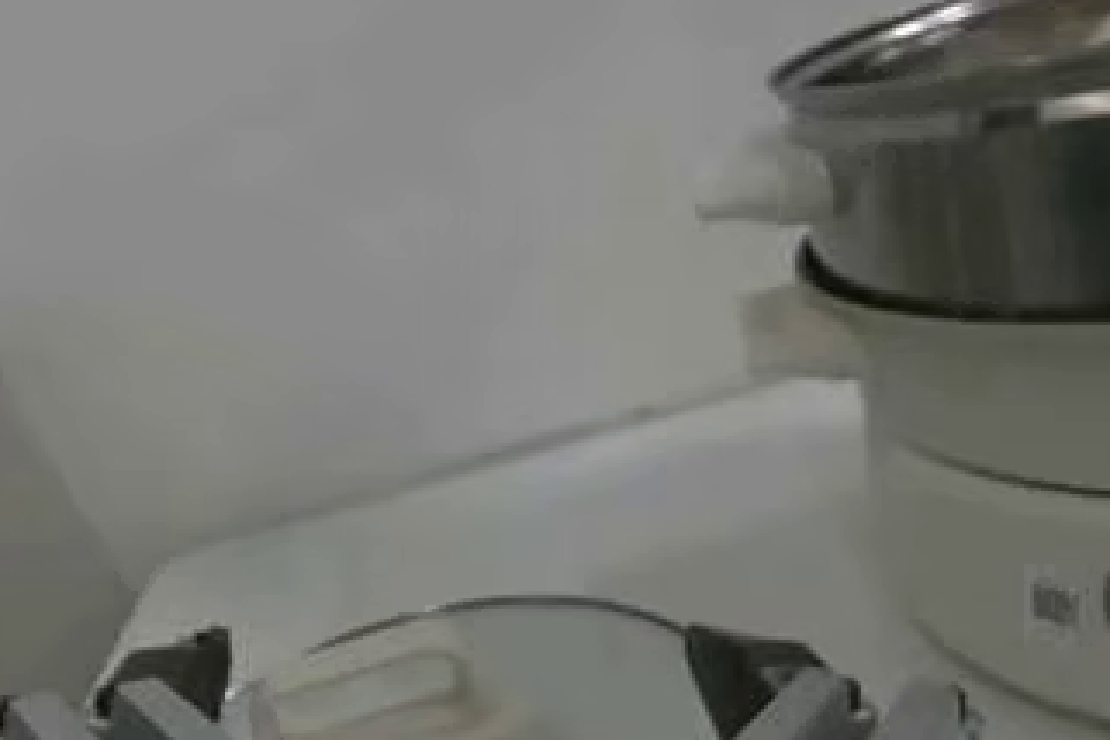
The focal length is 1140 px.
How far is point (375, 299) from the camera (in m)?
0.734
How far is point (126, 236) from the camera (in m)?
0.727
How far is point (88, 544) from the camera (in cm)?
78.8
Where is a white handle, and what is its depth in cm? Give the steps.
Location: (772, 185)
Opposite edges: (707, 178), (835, 178)
Size in the image = 835 - 707 = 128 px
True size ~ 4.3 cm
Depth = focal length * true size / size in the image = 1140 * 4.3 / 128 = 38.3 cm
